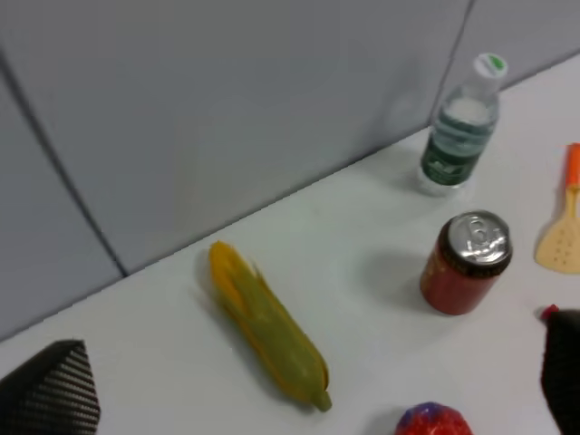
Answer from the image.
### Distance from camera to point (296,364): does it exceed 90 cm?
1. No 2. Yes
1. No

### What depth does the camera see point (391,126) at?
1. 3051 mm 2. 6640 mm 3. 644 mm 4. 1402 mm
3. 644 mm

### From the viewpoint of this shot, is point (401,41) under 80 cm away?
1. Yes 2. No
1. Yes

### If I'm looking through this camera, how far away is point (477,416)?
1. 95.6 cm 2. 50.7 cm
2. 50.7 cm

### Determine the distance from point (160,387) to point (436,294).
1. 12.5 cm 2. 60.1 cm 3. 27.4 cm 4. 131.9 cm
3. 27.4 cm

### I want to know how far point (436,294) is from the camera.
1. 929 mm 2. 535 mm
2. 535 mm

